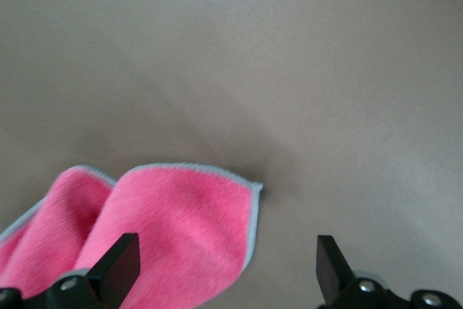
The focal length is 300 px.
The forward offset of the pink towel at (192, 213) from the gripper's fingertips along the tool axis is 2.9 centimeters.
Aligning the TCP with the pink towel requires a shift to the left.
